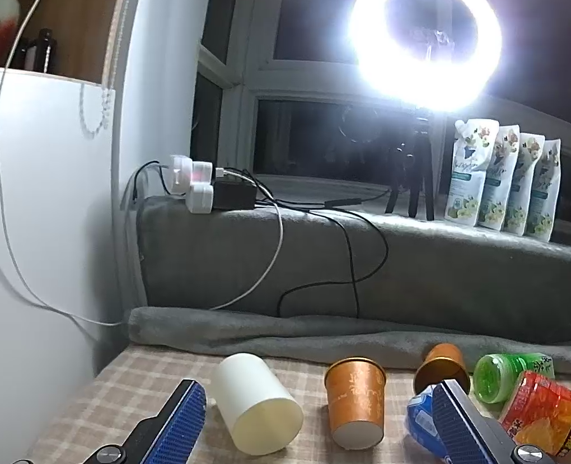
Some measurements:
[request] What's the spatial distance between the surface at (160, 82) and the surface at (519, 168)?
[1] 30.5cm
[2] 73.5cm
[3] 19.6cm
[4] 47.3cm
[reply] [2]
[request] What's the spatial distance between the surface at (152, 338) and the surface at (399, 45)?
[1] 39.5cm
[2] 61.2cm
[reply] [2]
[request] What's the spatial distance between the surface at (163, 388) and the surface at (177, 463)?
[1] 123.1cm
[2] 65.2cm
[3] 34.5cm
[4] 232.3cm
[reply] [3]
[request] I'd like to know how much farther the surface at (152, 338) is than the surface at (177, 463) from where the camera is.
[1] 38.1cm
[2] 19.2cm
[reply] [1]
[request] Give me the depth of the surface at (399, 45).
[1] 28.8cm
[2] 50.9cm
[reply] [2]
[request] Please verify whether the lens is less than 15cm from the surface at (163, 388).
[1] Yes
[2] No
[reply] [2]
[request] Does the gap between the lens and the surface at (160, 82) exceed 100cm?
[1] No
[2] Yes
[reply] [1]
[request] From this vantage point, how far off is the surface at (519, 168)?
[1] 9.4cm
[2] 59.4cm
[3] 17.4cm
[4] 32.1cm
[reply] [2]
